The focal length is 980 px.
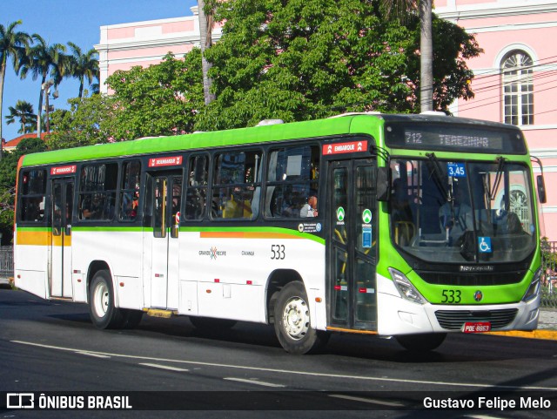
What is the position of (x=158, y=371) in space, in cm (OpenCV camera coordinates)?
(-145, 196, 1184)

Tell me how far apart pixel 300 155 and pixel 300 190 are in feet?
1.66

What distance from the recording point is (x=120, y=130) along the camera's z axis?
3656 cm

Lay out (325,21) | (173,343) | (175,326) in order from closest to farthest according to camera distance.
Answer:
(173,343) → (175,326) → (325,21)

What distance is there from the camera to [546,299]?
69.2ft

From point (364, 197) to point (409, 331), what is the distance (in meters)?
1.86

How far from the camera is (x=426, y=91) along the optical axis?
24.1 m

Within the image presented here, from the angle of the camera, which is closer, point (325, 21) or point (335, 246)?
point (335, 246)

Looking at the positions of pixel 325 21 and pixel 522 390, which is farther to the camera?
pixel 325 21

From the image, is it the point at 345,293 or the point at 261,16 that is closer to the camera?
the point at 345,293

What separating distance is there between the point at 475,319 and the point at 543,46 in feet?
111

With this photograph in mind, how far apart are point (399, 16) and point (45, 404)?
17.7m

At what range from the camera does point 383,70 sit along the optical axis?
27969 millimetres

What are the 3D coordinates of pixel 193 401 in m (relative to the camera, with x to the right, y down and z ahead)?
(-0.84, 1.89, 9.65)

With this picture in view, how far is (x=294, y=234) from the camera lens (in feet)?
45.0

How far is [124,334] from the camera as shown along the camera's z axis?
1722cm

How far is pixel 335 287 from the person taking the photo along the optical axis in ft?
42.8

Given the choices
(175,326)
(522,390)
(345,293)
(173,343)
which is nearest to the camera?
(522,390)

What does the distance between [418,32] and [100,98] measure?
19709 millimetres

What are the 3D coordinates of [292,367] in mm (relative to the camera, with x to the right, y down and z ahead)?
(180, 1975, 12281)

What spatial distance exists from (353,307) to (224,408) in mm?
3849

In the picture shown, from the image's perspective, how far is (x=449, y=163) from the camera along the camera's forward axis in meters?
12.6

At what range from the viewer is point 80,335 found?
54.6 feet
